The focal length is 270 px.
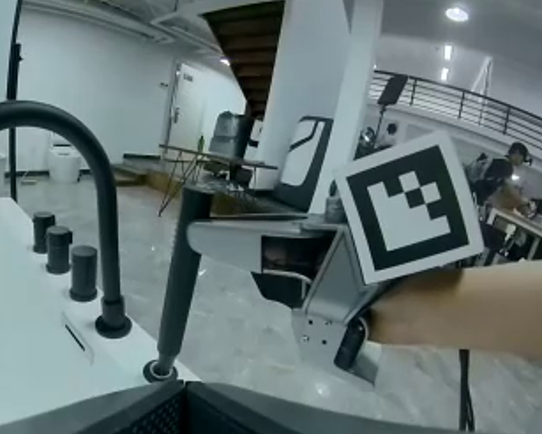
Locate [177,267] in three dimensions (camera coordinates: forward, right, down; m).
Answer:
(0.228, -0.083, 0.046)

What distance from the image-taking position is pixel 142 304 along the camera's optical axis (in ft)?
4.08

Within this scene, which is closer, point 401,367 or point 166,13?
point 401,367

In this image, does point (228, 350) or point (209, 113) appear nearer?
point (228, 350)

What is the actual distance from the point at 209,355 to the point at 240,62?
453.0cm

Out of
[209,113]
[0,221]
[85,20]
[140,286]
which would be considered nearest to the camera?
[0,221]

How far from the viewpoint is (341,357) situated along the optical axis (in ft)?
0.60

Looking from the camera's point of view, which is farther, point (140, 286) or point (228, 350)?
point (140, 286)

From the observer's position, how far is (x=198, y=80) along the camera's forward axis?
524.9 centimetres

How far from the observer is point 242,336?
129.5cm

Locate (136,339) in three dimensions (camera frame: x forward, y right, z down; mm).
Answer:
(324, -186, 179)

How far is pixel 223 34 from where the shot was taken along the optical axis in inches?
151.25

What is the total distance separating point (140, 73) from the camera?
4.20 m

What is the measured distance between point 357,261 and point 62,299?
1.464 ft

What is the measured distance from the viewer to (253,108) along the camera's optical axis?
516.5 cm

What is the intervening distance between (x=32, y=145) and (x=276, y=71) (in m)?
3.59

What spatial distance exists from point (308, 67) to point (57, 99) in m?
3.57

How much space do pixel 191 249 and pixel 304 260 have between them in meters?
0.10

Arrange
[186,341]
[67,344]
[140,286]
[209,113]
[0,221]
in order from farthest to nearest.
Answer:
[209,113] > [140,286] > [186,341] > [0,221] > [67,344]

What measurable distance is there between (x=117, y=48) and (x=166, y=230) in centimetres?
359.3

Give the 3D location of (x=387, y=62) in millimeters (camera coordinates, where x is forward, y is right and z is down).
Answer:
(6484, 3058, -3792)

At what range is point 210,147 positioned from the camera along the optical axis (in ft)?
15.12

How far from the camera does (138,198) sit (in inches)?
126.80
